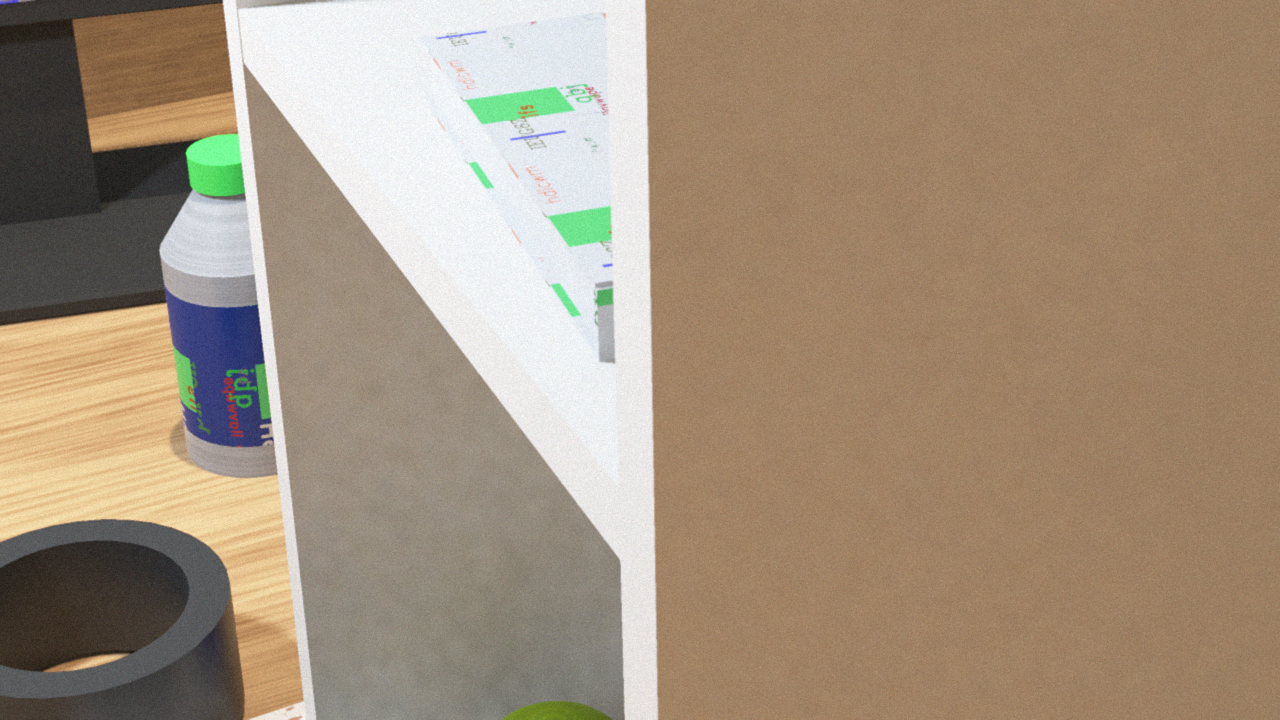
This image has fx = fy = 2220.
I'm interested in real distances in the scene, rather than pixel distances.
dist the spot at (859, 169) to the spot at (1056, 474): 3.1 inches
dist the spot at (113, 699) to the spot at (516, 681): 5.1 inches
dist the spot at (50, 260) to the spot at (84, 293): 1.7 inches
depth reading for the spot at (516, 681): 28.2 inches
the spot at (1056, 474) distance to camera: 15.4 inches
camera range to the spot at (84, 293): 40.9 inches
which farther the spot at (50, 260) or the spot at (113, 699): The spot at (50, 260)
the spot at (859, 169) camera depth: 13.5 inches
